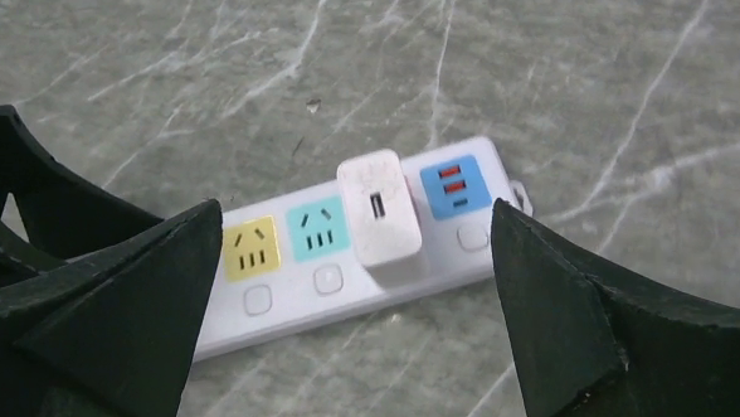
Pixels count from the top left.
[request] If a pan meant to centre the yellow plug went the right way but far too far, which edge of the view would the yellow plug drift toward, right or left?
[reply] right
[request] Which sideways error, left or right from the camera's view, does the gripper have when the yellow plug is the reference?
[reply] right
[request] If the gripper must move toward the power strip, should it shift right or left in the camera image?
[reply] left
